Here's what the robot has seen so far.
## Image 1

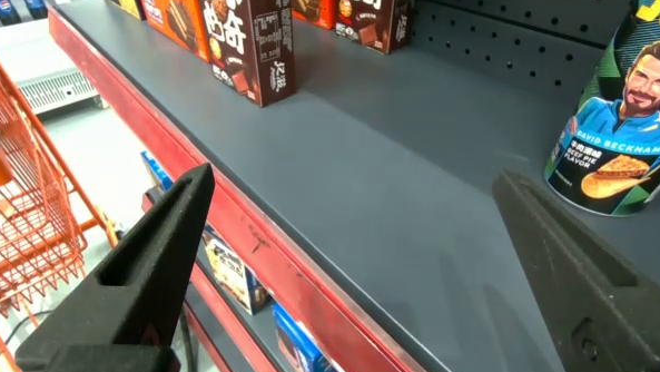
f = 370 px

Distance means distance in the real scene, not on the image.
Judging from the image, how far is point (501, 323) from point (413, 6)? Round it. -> Roughly 39cm
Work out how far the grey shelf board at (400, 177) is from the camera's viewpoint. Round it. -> Roughly 29cm
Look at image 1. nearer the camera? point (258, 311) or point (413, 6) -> Point (413, 6)
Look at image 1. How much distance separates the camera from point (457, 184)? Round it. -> Roughly 29cm
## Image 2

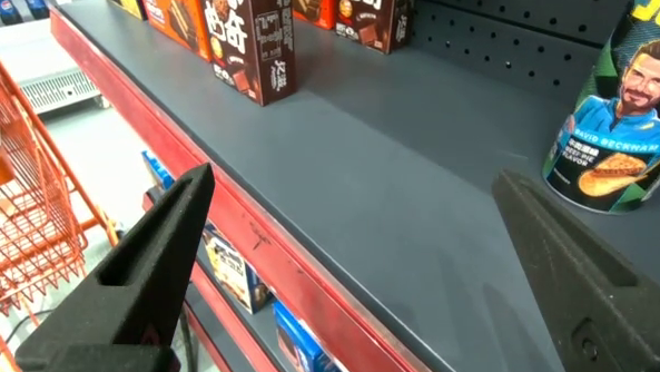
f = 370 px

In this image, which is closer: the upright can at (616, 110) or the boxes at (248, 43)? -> The upright can
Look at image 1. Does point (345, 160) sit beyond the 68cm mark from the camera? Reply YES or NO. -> NO
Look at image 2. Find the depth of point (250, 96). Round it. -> Roughly 38cm
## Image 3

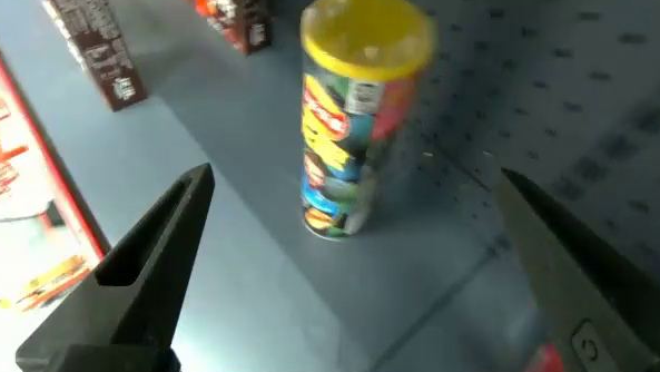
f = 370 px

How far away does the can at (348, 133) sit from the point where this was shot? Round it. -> Roughly 24cm
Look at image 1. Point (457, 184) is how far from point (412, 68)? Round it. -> Roughly 20cm
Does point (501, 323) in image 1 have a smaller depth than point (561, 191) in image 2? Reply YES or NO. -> YES
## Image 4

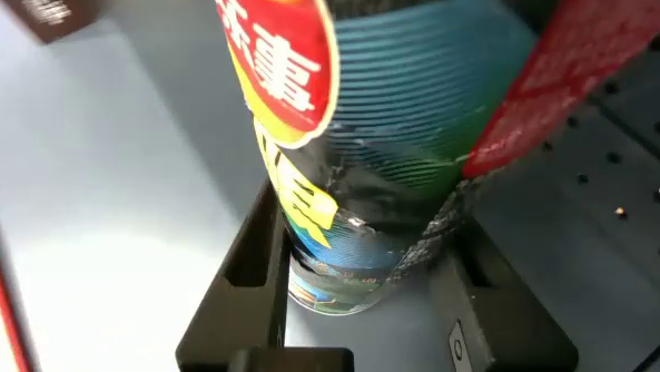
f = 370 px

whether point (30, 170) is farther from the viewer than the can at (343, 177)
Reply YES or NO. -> YES
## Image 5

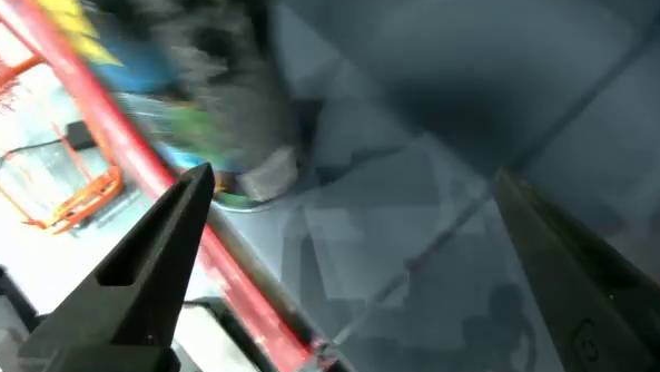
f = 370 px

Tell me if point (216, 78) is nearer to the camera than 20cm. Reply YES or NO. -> YES
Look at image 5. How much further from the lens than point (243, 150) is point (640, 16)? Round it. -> Roughly 10cm
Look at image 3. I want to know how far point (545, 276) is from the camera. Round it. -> Roughly 9cm
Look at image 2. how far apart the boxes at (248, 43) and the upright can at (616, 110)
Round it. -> Roughly 29cm
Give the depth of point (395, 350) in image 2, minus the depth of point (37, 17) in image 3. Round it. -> -33cm
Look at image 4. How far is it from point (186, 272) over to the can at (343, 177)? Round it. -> Roughly 19cm
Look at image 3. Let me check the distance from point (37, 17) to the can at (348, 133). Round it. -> Roughly 58cm
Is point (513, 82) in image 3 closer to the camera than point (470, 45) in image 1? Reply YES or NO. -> YES
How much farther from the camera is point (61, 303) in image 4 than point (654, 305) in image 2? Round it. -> 14cm
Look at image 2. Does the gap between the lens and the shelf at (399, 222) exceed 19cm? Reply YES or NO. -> YES
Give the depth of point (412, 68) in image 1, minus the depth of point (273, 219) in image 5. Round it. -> 22cm
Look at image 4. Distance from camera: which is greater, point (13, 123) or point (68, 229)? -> Point (13, 123)
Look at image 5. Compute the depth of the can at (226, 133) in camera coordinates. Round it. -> Roughly 14cm
